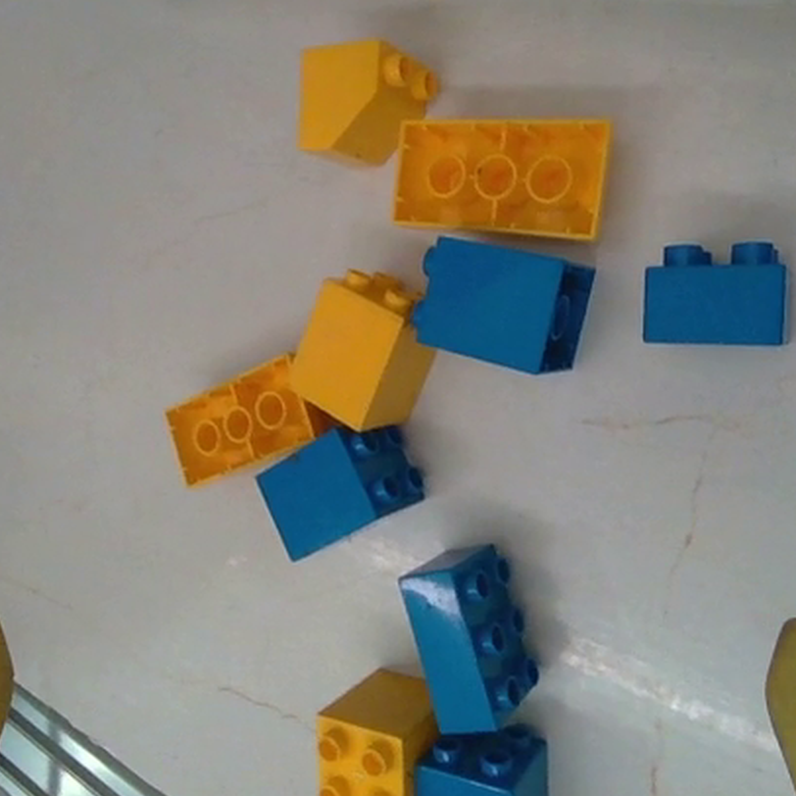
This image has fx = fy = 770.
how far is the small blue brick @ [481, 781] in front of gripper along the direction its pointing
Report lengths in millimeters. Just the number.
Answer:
78
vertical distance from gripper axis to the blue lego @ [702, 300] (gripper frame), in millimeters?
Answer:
6 up
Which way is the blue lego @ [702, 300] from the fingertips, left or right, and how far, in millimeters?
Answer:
75 right
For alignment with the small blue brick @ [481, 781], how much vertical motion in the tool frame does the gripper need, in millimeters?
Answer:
133 down
